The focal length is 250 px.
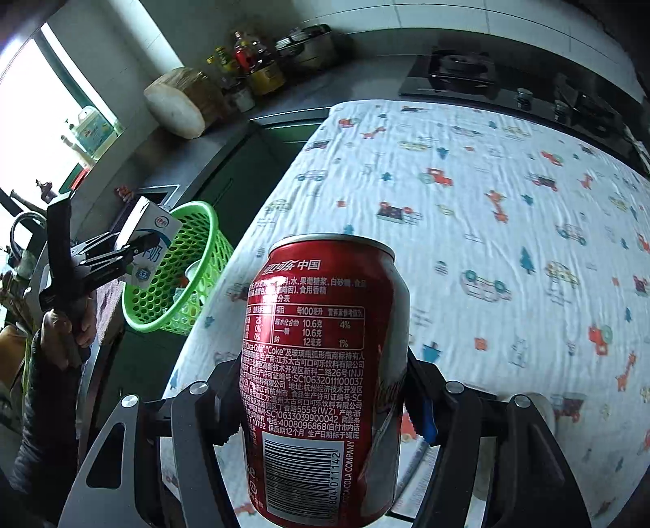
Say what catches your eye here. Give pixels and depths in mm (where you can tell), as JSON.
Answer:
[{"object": "red cola can", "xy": [321, 366], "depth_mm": 69}, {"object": "basket", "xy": [191, 260]}]

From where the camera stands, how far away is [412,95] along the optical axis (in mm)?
430

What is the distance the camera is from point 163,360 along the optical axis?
559 mm

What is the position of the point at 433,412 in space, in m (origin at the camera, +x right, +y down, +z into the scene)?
(0.035, 0.043, 0.066)

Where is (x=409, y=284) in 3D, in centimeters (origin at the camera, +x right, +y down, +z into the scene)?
(8.4, 0.7, 23.8)

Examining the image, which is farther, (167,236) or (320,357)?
(167,236)

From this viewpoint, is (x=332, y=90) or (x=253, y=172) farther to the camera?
(x=253, y=172)

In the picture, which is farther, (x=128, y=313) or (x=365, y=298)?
(x=128, y=313)

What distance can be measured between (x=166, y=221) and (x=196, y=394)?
27.3cm

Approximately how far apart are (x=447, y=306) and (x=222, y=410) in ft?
0.687

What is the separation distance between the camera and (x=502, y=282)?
0.203 metres

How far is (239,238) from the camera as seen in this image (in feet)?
2.454

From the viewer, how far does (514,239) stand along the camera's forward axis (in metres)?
0.215

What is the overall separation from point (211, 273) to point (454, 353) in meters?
0.350

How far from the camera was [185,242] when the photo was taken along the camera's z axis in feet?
1.675

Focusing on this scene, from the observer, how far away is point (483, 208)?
0.245 m

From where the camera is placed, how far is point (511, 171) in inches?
9.94

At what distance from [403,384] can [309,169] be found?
363 mm
